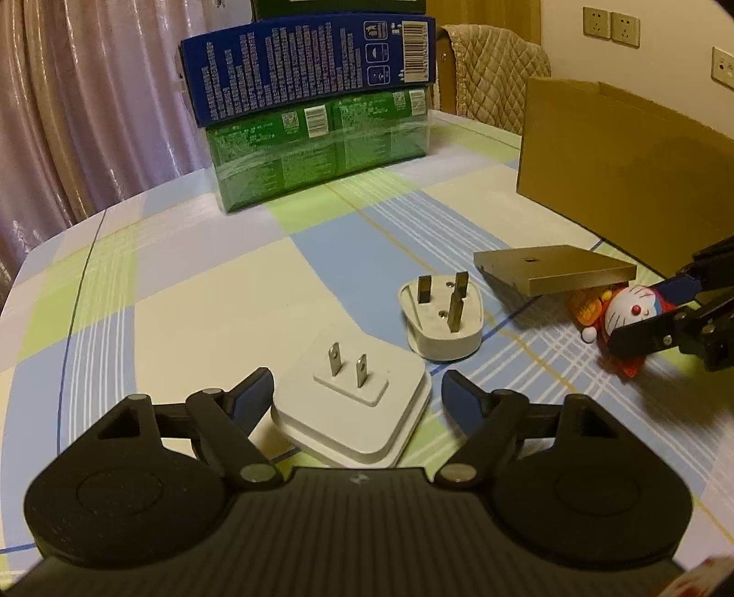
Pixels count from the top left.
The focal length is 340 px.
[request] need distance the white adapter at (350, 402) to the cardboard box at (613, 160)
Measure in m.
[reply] 0.281 metres.
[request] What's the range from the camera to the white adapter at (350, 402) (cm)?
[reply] 13.9 centimetres.
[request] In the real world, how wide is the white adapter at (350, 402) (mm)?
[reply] 59 millimetres.
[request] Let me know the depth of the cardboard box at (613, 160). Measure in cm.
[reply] 21.7 centimetres.
